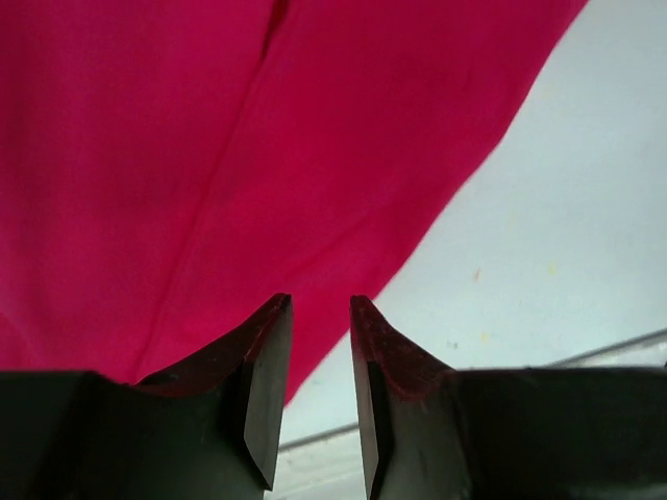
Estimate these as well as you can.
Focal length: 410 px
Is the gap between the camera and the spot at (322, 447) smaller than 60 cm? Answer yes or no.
yes

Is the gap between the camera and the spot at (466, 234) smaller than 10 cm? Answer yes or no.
no

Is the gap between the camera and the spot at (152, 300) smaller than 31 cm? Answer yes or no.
yes

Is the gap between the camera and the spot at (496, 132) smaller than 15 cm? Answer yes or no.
no

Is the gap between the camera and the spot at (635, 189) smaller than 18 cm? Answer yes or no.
no

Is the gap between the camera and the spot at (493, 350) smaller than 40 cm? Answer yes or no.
yes

